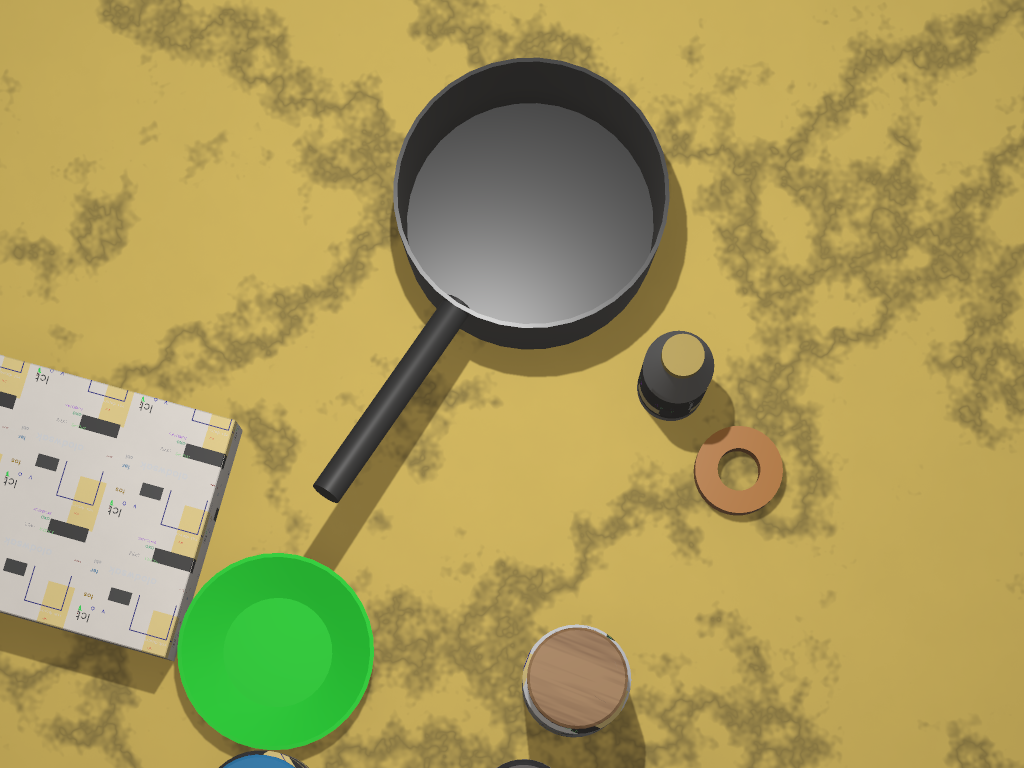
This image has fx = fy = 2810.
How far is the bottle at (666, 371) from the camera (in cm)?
202.5
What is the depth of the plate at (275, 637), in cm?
206.4
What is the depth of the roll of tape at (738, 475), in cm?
210.8
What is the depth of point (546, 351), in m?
2.133
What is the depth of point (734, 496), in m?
2.098
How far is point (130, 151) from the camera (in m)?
2.156
